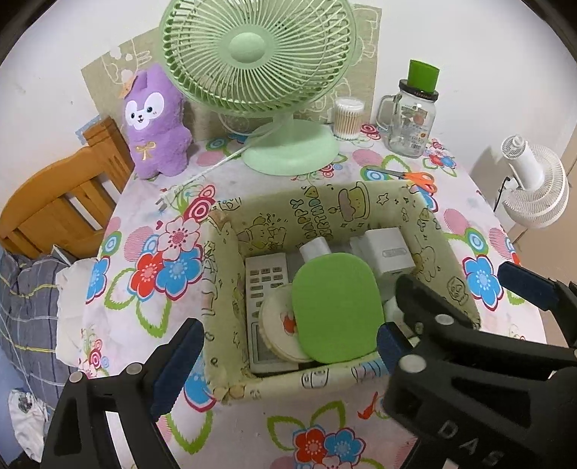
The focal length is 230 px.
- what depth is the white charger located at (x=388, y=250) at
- 19.7 cm
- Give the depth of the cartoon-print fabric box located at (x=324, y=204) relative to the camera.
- 21.1 cm
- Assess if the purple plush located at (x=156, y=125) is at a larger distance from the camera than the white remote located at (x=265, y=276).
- Yep
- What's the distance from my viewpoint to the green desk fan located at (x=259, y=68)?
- 19.1 cm
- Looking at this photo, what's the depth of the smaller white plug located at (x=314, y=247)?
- 21.5 cm
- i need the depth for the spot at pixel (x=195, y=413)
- 16.9 cm
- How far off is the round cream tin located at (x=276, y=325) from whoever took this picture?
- 18.0 cm
